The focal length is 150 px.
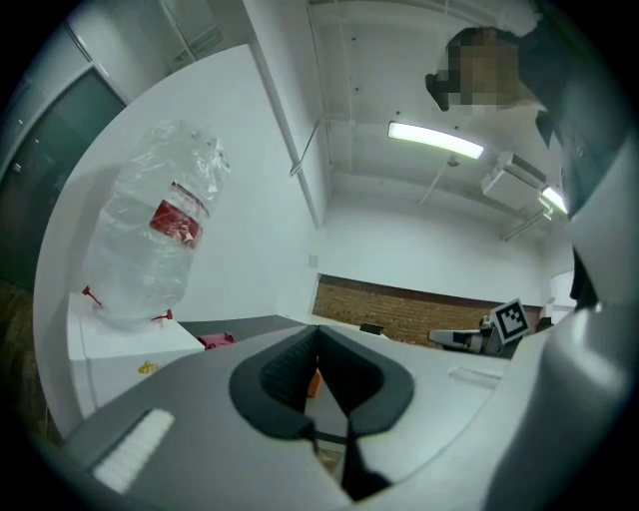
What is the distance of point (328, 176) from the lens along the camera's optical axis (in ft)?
7.382

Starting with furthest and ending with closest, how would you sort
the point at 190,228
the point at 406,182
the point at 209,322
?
1. the point at 406,182
2. the point at 209,322
3. the point at 190,228

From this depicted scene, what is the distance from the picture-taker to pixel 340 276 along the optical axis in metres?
2.161

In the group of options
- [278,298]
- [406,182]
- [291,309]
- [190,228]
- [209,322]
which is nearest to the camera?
[190,228]

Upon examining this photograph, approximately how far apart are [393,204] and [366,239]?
867mm

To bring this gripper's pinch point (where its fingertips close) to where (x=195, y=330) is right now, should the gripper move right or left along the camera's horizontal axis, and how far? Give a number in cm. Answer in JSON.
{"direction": "left", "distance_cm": 50.1}

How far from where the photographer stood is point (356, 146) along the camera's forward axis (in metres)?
1.861

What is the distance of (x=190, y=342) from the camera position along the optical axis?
26.7 cm

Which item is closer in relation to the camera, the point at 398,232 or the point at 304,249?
the point at 304,249

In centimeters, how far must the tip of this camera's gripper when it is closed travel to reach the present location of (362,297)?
224.5

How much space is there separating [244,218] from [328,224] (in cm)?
179.8

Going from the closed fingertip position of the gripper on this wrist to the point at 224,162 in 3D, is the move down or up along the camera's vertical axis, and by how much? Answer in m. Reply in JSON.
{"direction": "up", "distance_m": 0.280}

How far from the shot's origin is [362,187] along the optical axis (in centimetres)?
245.0

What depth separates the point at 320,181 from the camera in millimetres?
1940

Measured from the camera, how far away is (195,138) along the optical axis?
0.215 meters

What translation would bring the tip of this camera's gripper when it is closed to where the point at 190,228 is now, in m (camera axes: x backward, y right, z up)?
(-0.155, -0.272, 0.112)

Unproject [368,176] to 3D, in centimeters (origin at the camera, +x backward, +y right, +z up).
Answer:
(-220.6, 87.3, 128.7)

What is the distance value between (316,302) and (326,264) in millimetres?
608

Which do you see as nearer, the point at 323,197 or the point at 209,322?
the point at 209,322

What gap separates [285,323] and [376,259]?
5.290ft

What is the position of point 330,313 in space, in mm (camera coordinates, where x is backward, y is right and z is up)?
(-2165, 239, -876)

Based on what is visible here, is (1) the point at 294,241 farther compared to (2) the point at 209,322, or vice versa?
(1) the point at 294,241

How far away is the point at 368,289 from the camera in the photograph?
7.147 ft

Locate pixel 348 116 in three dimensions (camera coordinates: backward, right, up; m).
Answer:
(-1.389, 0.402, 1.649)

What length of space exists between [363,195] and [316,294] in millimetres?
1927

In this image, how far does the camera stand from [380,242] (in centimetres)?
222.1

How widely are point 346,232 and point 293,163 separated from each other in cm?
142.7
